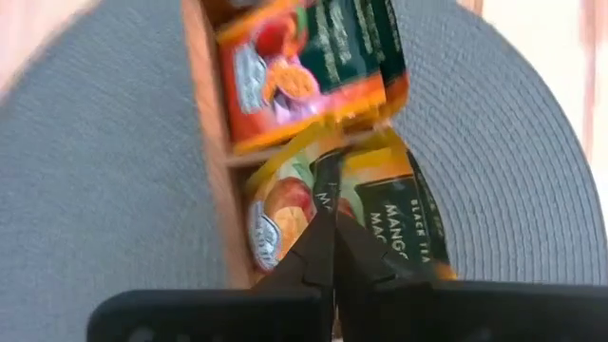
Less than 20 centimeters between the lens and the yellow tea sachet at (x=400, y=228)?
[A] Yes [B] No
[A]
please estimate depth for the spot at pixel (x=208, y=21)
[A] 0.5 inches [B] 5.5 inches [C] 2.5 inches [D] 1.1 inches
[B]
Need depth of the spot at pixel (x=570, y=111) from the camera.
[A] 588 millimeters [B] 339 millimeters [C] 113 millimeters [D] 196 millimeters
[D]
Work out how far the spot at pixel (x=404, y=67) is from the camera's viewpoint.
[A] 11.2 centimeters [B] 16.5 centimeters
[A]
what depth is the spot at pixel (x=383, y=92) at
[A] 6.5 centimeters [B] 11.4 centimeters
[B]
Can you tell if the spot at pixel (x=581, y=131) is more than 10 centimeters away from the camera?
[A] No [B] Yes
[B]
